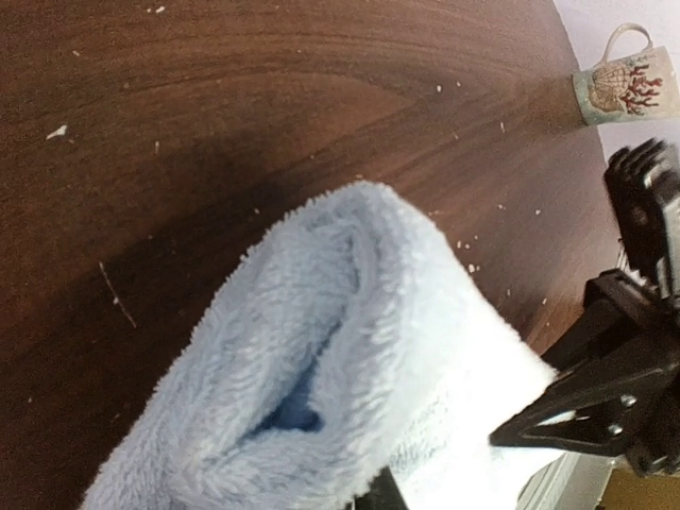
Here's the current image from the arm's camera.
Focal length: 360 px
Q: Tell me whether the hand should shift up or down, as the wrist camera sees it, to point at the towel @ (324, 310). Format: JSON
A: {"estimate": "up"}
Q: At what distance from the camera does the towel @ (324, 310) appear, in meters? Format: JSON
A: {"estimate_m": 0.071}
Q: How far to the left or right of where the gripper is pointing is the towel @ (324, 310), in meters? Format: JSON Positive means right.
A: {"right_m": -0.006}
